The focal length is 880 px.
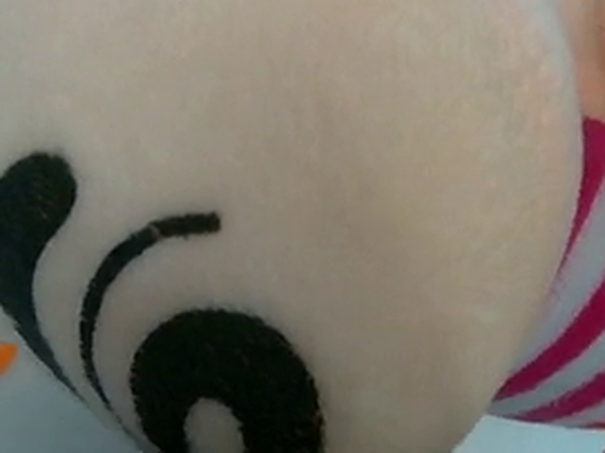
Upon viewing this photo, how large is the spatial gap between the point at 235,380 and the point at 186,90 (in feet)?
0.093

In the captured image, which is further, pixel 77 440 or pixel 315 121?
pixel 77 440

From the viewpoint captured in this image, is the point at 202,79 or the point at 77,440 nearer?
the point at 202,79

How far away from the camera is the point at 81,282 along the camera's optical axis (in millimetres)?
88

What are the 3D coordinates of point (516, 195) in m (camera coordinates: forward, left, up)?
(0.078, -0.019, 0.003)

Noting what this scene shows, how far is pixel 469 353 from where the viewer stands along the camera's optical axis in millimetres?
81

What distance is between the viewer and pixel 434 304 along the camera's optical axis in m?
0.080

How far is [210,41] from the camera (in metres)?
0.079

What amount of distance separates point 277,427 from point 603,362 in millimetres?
67

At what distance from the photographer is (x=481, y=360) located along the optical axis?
3.22 inches

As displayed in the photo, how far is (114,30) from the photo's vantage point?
81 millimetres

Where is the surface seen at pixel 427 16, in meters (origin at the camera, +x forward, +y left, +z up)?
(0.075, -0.011, 0.018)

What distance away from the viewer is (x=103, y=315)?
0.289ft

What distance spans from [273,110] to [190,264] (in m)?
0.017

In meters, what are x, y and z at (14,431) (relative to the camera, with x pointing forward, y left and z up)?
(0.431, 0.145, -0.103)

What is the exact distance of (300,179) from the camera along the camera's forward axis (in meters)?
0.080

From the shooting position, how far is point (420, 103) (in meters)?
0.076

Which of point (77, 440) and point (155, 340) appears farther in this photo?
point (77, 440)

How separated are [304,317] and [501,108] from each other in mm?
26
